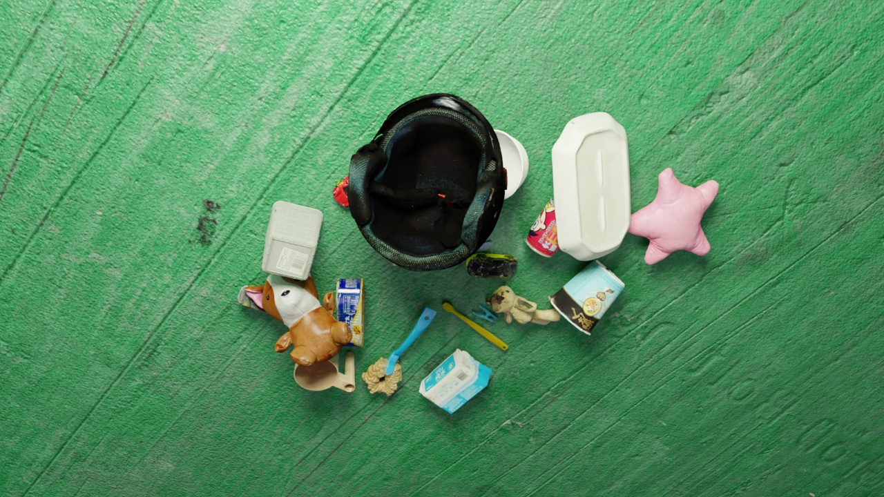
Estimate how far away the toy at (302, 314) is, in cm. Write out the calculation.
Opposite edges: (269, 275), (330, 359)
True span ≈ 18.7 cm
Span in pixels = √((330 - 269)² + (359 - 275)²) = 104 px
Focal length ≈ 630 px
Depth = focal length × true span / span in pixels = 630 × 18.7 / 104 = 113.3 cm
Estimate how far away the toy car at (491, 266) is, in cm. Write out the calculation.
Opposite edges: (465, 264), (517, 266)
True span ≈ 10.0 cm
Span in pixels = √((517 - 465)² + (266 - 264)²) = 52 px
Depth = focal length × true span / span in pixels = 630 × 10.0 / 52 = 121.2 cm
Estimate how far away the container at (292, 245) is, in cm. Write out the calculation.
Opposite edges: (299, 205), (283, 276)
True span ≈ 12.7 cm
Span in pixels = √((299 - 283)² + (276 - 205)²) = 73 px
Depth = focal length × true span / span in pixels = 630 × 12.7 / 73 = 109.6 cm
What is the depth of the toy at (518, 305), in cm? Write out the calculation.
Opposite edges: (495, 290), (558, 321)
True span ≈ 14.0 cm
Span in pixels = √((558 - 495)² + (321 - 290)²) = 70 px
Depth = focal length × true span / span in pixels = 630 × 14.0 / 70 = 126.0 cm
